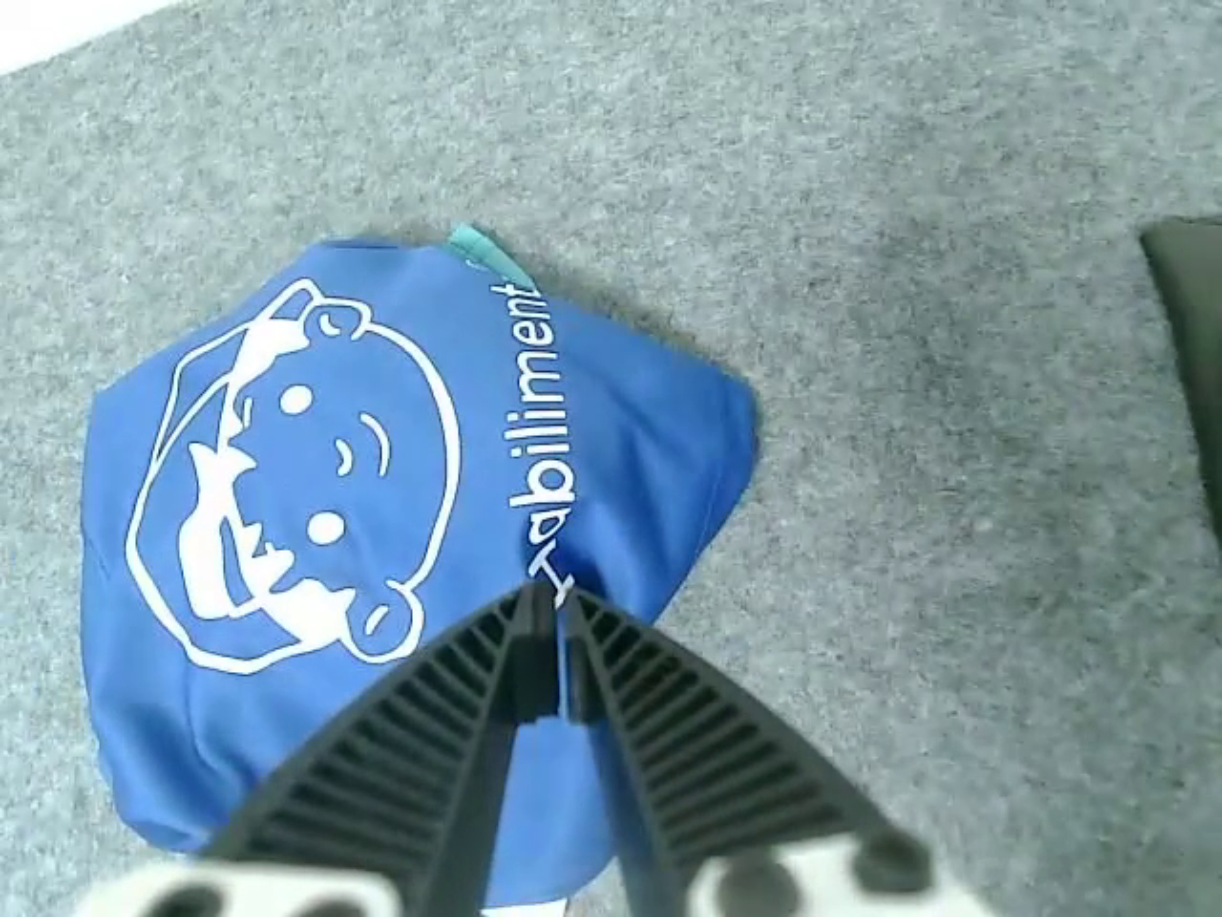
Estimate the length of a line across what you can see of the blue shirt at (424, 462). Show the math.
Actual span ≈ 22.7 cm
Opposite edges: (83, 634), (659, 344)
Span in the image = sqrt((659 - 83)^2 + (634 - 344)^2) = 645 px
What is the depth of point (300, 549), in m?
0.276
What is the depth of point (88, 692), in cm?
29.3
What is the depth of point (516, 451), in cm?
25.8
